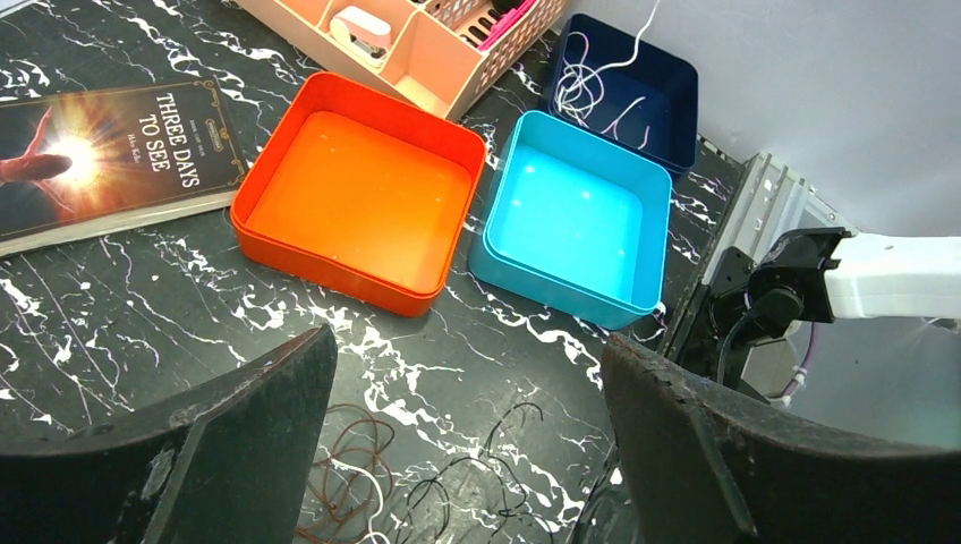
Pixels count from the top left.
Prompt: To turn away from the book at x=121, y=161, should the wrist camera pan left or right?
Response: right

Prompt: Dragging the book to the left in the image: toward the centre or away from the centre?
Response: away from the centre

